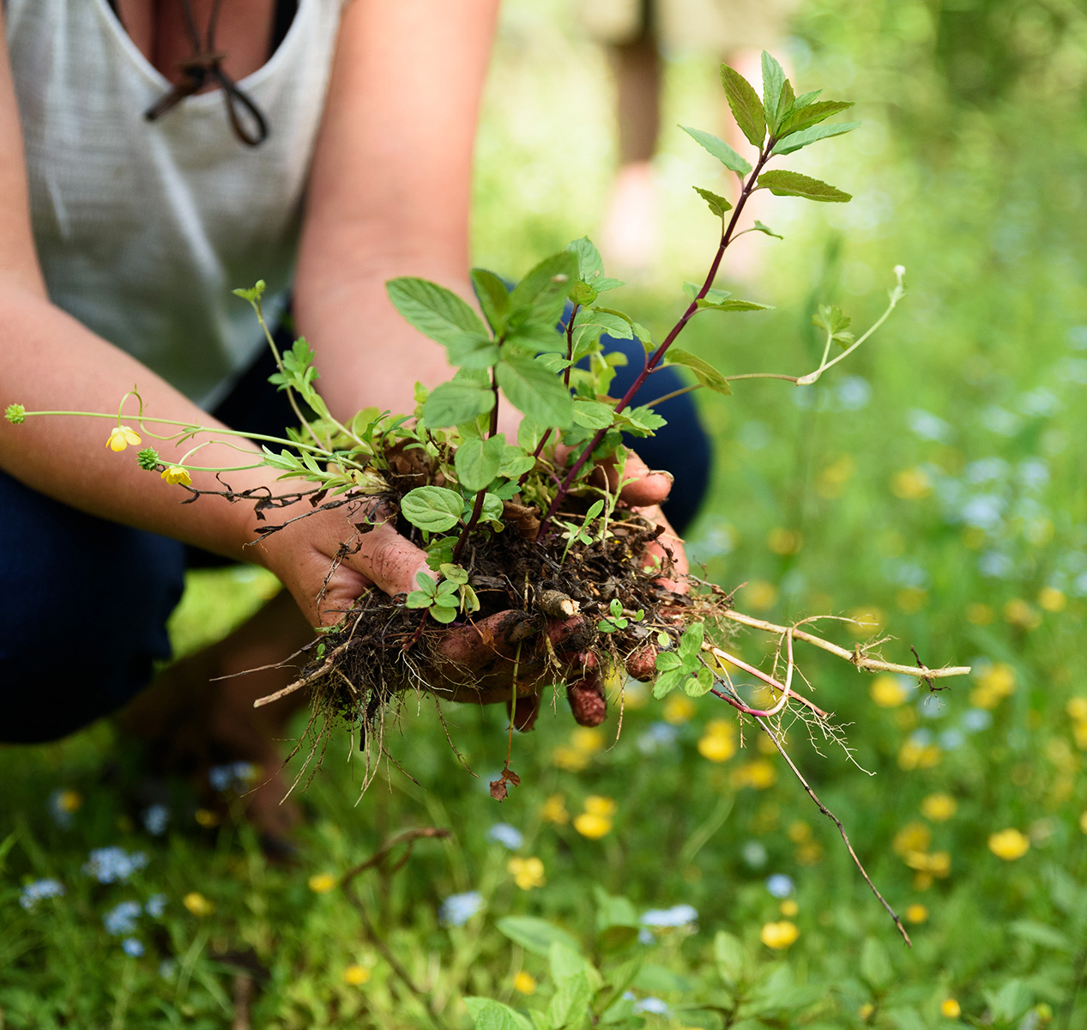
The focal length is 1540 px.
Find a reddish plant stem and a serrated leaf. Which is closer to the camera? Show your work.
Reddish plant stem: pixel (667, 342), depth ~ 68.8 cm
Serrated leaf: pixel (434, 309), depth ~ 62.3 cm
Compare the depths: 62.3 < 68.8
Answer: serrated leaf
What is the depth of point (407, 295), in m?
0.620
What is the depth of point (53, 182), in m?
0.924
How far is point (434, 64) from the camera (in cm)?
97.9
